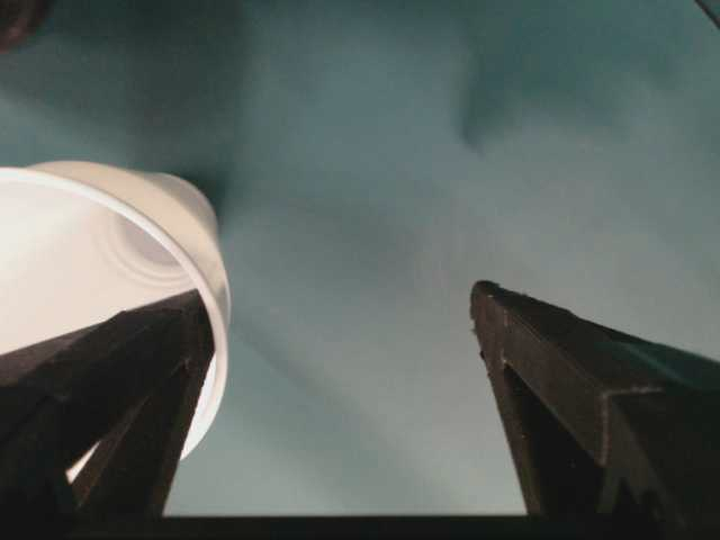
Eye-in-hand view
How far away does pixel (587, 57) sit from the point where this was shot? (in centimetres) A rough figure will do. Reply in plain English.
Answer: The z-distance from the camera to pixel (587, 57) is 18 centimetres.
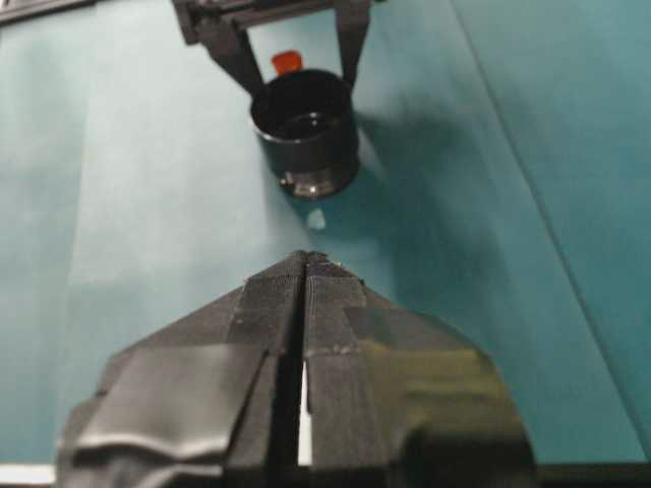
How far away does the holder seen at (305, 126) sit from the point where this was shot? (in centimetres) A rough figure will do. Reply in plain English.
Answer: The z-distance from the camera to the holder seen at (305, 126) is 49 centimetres.
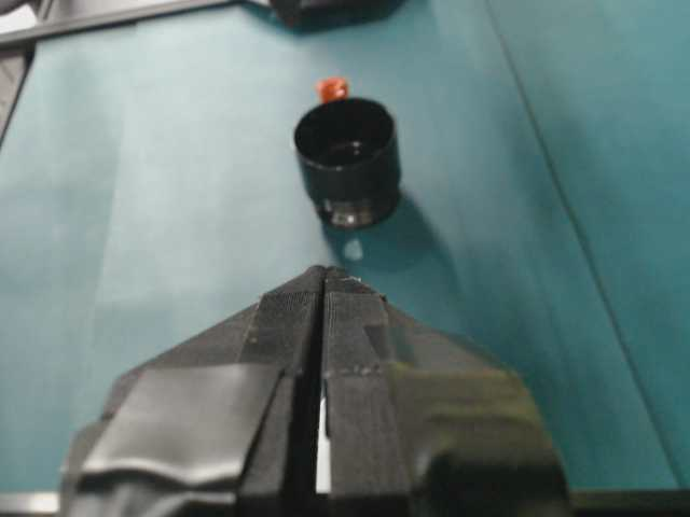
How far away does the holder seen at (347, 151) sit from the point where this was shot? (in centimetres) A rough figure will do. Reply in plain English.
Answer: The z-distance from the camera to the holder seen at (347, 151) is 51 centimetres.
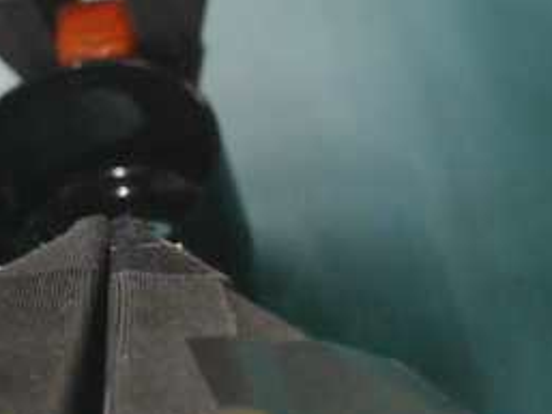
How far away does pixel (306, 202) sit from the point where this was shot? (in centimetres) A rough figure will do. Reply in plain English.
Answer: The z-distance from the camera to pixel (306, 202) is 41 centimetres.
